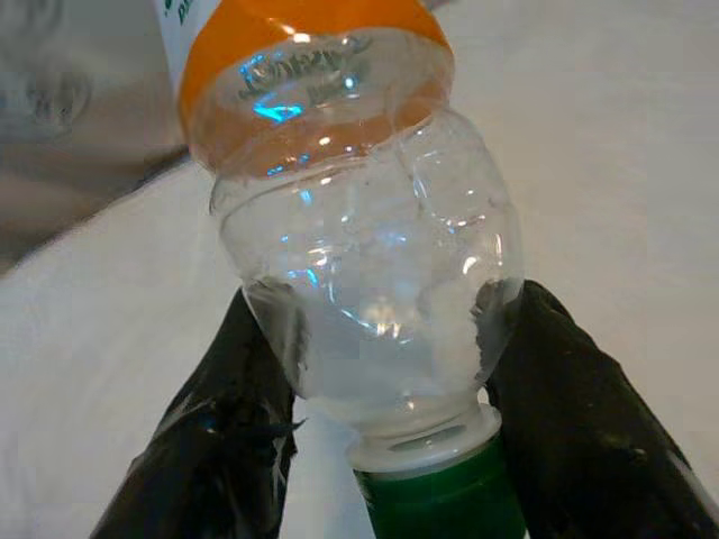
Is the surface at (174, 311) less than 10 cm from the camera? Yes or no? -> no
What's the depth to the surface at (112, 264)? Reply in plain English. -> The surface at (112, 264) sits about 32.7 cm away.
In three-dimensional space, how far apart are the surface at (29, 518) and the surface at (52, 336)? Reply in plain English. -> Around 10.6 cm, point to point.
How much distance separates the camera from the surface at (0, 341)? Reply in plain English. -> Approximately 29.1 cm.
If you measured from the camera, would the surface at (29, 518) or the surface at (52, 336) be closer? Reply in plain English. -> The surface at (29, 518) is in front.
How far would I have to move to get from the surface at (174, 311) to the surface at (71, 73) in a straight line? Reply in plain English. -> Best guess: 23.2 cm.
